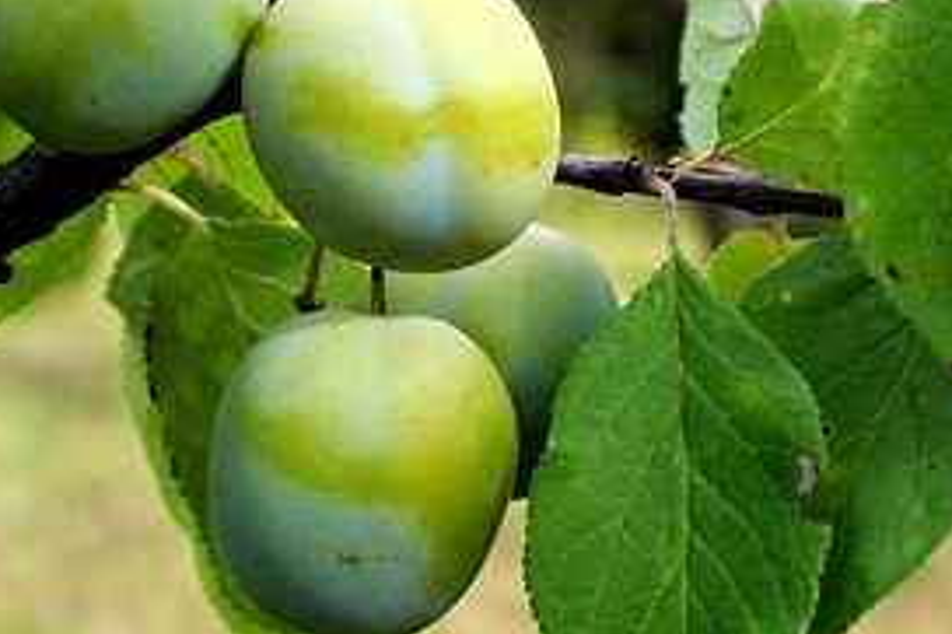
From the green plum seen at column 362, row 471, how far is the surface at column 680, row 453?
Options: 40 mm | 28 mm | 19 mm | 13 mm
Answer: 40 mm
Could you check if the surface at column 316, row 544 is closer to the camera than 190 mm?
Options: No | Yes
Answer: No
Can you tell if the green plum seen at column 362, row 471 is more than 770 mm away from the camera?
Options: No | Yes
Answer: No
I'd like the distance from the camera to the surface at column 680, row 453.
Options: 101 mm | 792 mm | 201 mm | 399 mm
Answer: 399 mm
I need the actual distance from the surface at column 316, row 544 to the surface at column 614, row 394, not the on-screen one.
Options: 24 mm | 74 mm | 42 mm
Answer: 42 mm
